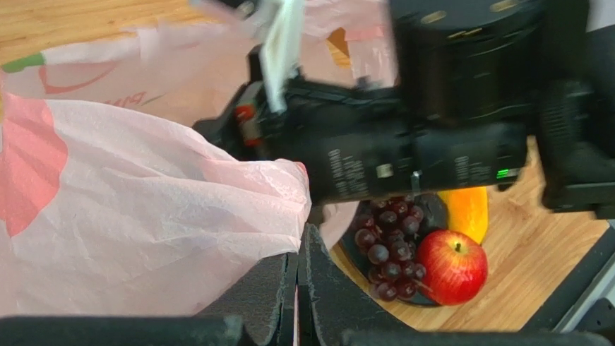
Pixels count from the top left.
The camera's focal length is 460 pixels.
For this image, determine the depth of the surface at column 264, row 293.
(A) 480 millimetres (B) 90 millimetres (C) 158 millimetres (D) 275 millimetres
(B)
Is the surface at column 380, row 209 more in the foreground than the surface at column 134, row 10?
(A) No (B) Yes
(B)
So how far away from us is the surface at column 494, row 141 in this picture?
(A) 340 millimetres (B) 568 millimetres (C) 204 millimetres
(C)
Depth estimate for the surface at column 266, row 46, please.
(A) 96 millimetres (B) 206 millimetres (C) 44 millimetres
(B)
For this image, determine the depth of the surface at column 357, row 162.
(A) 131 millimetres (B) 369 millimetres (C) 220 millimetres
(C)
80 millimetres — is the surface at column 612, row 150 closer than that to the camera?
(A) Yes (B) No
(B)
Distance, the surface at column 264, row 293 to the surface at column 134, row 10?
(A) 608 millimetres (B) 968 millimetres
(A)
